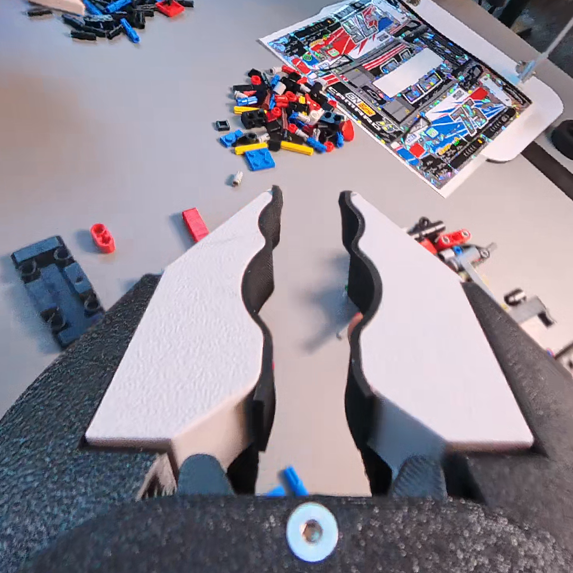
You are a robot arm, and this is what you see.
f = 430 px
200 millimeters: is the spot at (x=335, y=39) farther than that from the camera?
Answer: yes
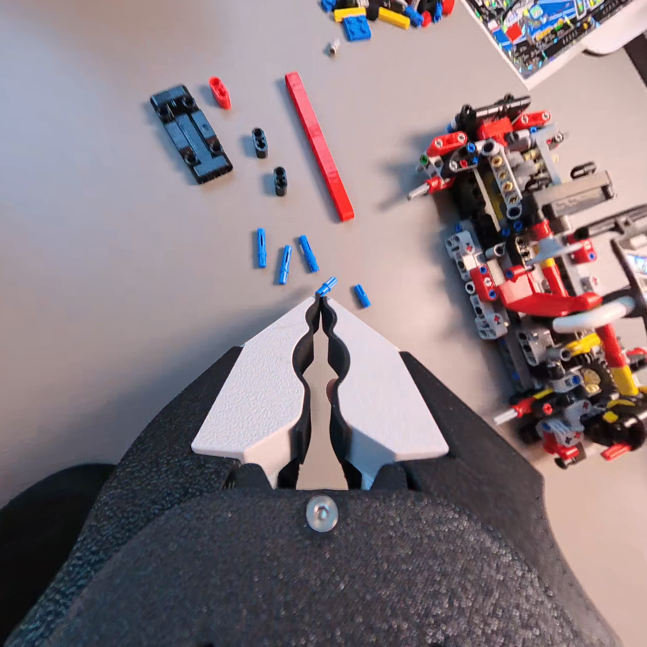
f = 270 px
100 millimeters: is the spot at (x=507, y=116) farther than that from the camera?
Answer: yes
